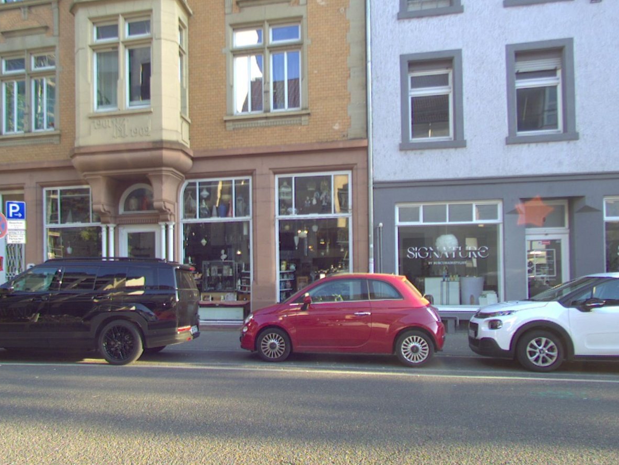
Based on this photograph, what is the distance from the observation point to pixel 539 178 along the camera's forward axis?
12581 mm

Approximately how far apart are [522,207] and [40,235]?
12.3m

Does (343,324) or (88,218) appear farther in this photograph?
(88,218)

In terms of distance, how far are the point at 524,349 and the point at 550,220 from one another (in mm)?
5800

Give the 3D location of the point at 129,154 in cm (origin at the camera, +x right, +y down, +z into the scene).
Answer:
(-430, -184, 1211)

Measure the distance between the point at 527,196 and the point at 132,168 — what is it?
918cm

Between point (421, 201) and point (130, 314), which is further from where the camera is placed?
point (421, 201)

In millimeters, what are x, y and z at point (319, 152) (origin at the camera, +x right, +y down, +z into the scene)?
(204, -1893, 13060)

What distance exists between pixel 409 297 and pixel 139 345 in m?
4.44

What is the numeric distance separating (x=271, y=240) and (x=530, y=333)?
649 centimetres

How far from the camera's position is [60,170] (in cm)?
1359

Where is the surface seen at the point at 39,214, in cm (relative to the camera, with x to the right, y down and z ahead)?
(-748, -50, 1369)

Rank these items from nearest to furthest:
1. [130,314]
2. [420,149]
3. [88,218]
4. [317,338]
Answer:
[130,314] < [317,338] < [420,149] < [88,218]

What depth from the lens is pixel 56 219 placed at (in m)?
13.6

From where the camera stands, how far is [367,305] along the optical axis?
868 centimetres

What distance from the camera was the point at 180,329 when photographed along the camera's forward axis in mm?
8375

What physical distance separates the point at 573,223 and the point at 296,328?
763 centimetres

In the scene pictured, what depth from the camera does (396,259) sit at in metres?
12.7

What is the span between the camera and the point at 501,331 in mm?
8384

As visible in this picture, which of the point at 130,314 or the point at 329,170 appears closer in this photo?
the point at 130,314

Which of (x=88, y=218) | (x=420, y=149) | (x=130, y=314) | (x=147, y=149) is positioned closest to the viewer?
(x=130, y=314)

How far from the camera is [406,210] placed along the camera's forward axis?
12992mm

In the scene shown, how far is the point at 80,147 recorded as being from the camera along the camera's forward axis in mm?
12206
